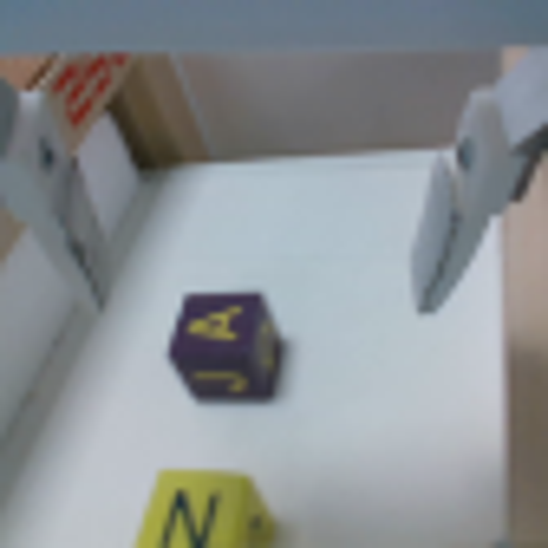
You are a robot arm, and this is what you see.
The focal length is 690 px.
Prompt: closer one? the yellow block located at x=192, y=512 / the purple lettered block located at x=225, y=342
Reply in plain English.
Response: That's the yellow block.

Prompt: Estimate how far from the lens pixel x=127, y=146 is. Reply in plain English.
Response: Around 434 mm.

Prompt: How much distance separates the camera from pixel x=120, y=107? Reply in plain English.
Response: Looks like 410 mm.

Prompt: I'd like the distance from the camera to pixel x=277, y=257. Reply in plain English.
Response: Approximately 352 mm.

